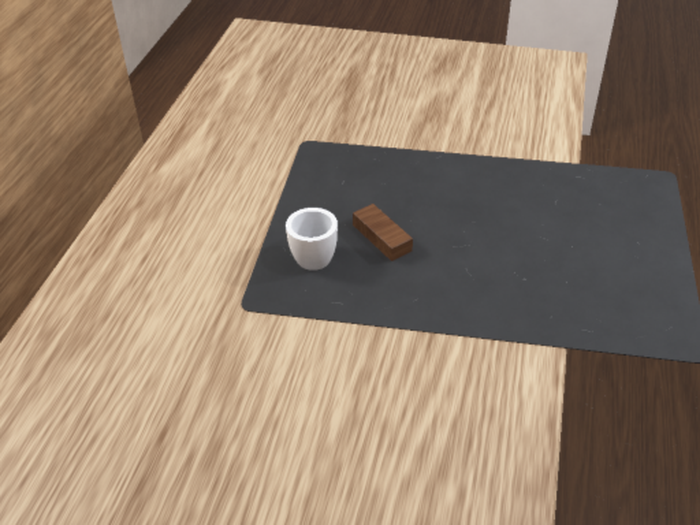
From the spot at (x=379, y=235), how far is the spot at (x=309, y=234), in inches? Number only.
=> 3
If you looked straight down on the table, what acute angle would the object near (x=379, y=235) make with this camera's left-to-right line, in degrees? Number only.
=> 56
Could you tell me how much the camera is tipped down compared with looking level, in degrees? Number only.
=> 43
